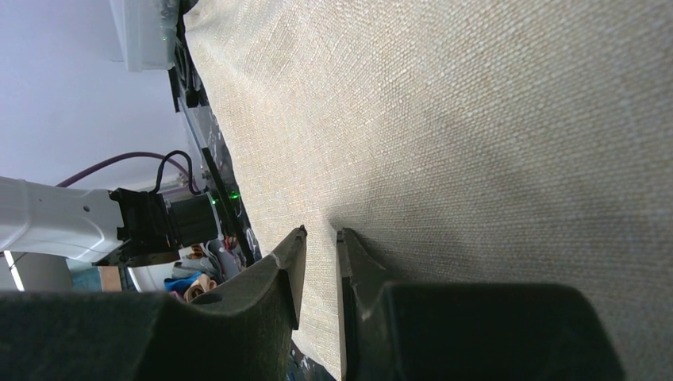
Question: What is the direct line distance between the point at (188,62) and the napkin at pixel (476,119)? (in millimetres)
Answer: ~402 millimetres.

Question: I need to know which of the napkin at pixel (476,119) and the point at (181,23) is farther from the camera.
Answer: The point at (181,23).

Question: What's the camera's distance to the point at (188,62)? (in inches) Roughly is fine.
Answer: ~16 inches.

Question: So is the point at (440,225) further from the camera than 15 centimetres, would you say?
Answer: No.

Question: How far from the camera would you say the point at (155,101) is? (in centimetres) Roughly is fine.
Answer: ~61 centimetres.

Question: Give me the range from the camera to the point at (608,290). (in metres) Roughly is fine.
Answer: ~0.06 metres.

